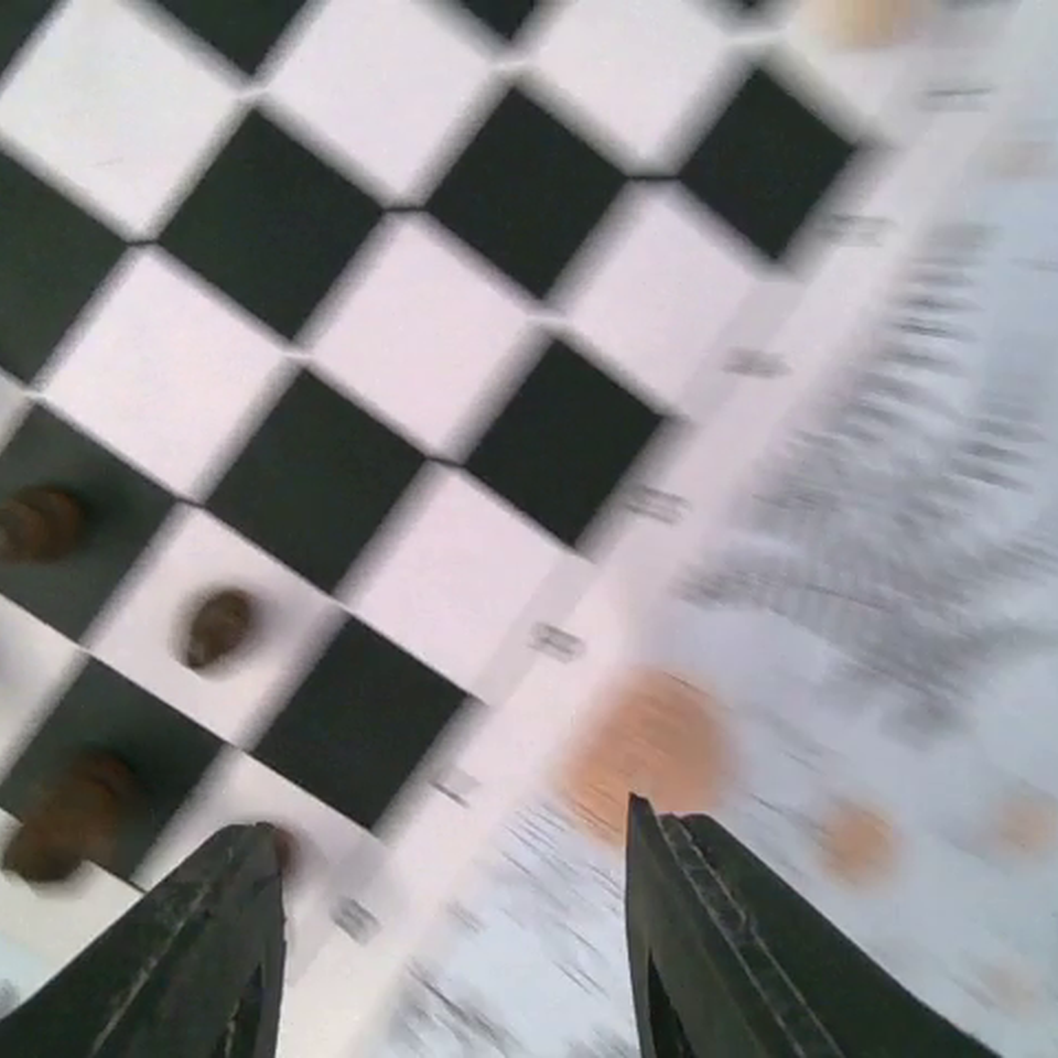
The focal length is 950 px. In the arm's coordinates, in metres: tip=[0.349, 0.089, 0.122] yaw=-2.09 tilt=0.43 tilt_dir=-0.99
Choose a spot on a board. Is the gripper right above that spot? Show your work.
Board: pixel (351, 274)
Where the gripper would land: (380, 667)
Error right in the picture ≈ -0.005 m
Error up in the picture ≈ 0.081 m
Picture right, in the arm's axes = (cos(yaw), sin(yaw)) = (cos(-2.09), sin(-2.09)) = (-0.496, -0.868)
Picture up, in the arm's axes = (-sin(yaw), cos(yaw)) = (0.868, -0.496)
Move = error right × picture right + error up × picture up = -0.005 × (-0.496, -0.868) + 0.081 × (0.868, -0.496) = (0.073, -0.036) m
New position = tip + move = (0.349, 0.089) + (0.073, -0.036) = (0.422, 0.053) m
Length of the move = √(0.073² + (-0.036)²) = 0.081 m
Lined up (within 0.02 m)? 0.081 ≥ 0.02, so no
